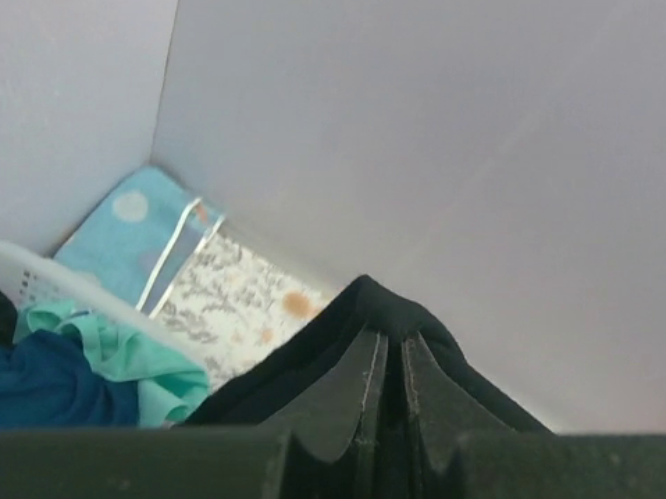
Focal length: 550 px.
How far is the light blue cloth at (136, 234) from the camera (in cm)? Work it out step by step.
Physical size ≈ 13.0 cm
Endpoints: (99, 206), (180, 269)
Size in pixels = √((180 − 99)² + (269 − 206)²) = 103 px
Depth = focal length × physical size ÷ size in pixels = 550 × 13.0 ÷ 103 = 69.4 cm
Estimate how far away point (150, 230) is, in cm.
69.5
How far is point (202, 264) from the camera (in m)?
0.722
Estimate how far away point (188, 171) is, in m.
0.754
